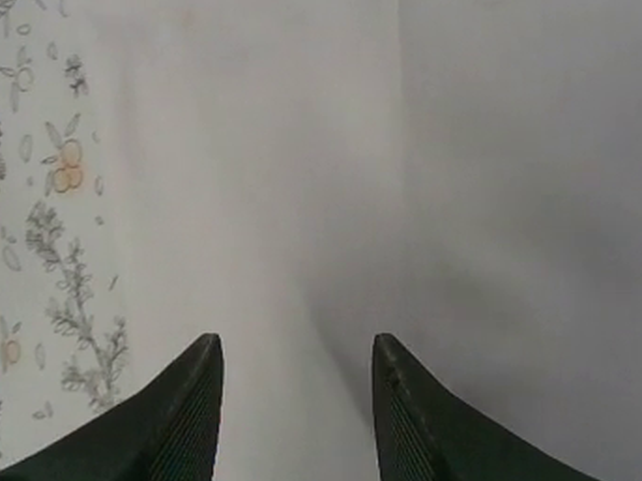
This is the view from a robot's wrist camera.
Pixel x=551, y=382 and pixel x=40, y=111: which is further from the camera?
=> pixel x=40, y=111
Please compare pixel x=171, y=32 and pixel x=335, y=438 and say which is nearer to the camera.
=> pixel x=335, y=438
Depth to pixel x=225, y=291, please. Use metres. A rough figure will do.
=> 0.21 meters
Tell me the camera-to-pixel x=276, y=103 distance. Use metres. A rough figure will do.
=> 0.20 meters
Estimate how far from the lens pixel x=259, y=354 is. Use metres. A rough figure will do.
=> 0.20 meters
